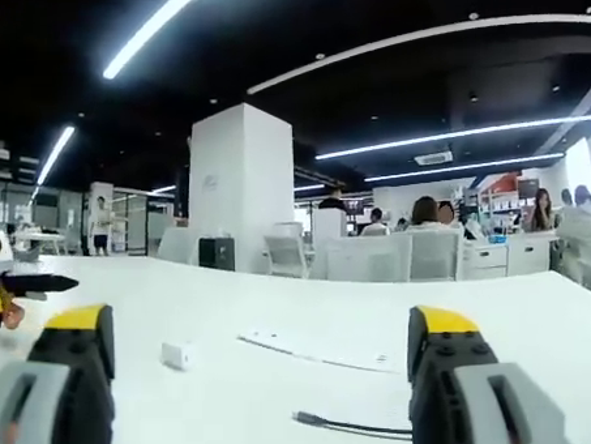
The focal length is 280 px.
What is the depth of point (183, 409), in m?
0.219
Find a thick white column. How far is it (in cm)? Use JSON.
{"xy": [240, 145], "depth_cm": 325.9}
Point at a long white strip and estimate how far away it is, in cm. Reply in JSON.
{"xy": [171, 8], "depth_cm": 178.4}
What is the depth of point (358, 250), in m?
1.086
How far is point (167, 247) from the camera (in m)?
1.925
